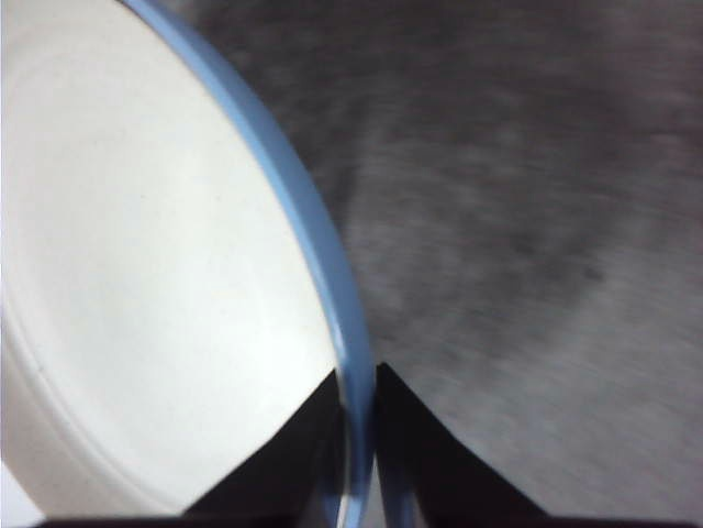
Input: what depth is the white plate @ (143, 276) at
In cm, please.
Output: 17 centimeters
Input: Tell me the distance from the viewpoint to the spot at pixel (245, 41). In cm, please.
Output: 22 centimeters
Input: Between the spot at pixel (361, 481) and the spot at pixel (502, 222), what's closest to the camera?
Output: the spot at pixel (361, 481)
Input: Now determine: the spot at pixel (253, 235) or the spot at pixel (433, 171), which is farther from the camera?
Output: the spot at pixel (433, 171)
